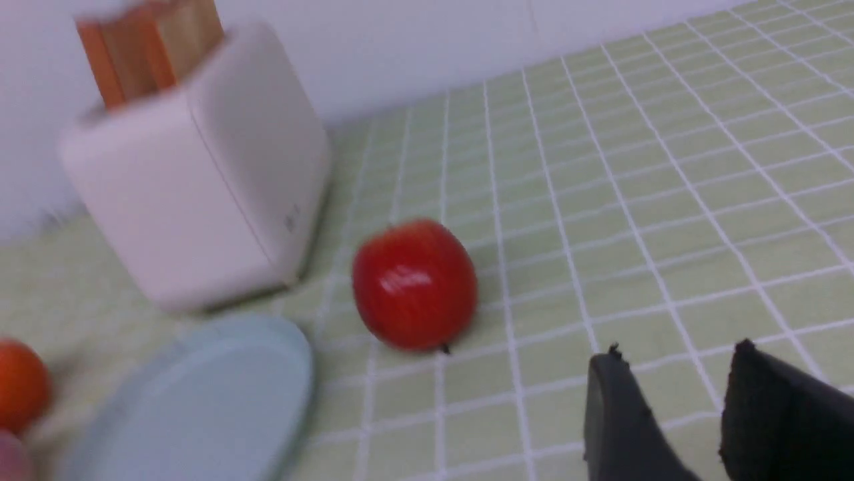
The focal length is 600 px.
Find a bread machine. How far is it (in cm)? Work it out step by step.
Pixel: (201, 194)
Endpoints: (164, 94), (282, 286)
Size in pixels = sqrt((282 - 164)^2 + (286 - 94)^2) = 225 px
Real size ≈ 17.0 cm
Distance from the camera = focal length * real size / size in pixels = 600 * 17.0 / 225 = 45.3 cm
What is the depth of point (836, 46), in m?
0.545
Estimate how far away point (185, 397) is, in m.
0.447
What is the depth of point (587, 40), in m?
0.746
